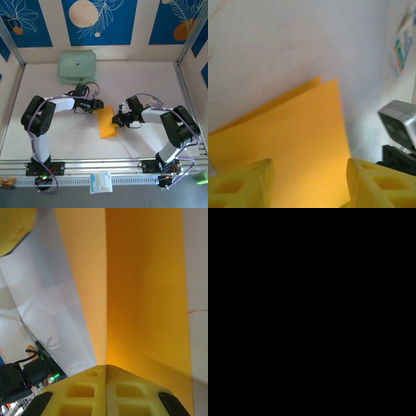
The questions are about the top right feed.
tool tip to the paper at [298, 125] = 4.4cm
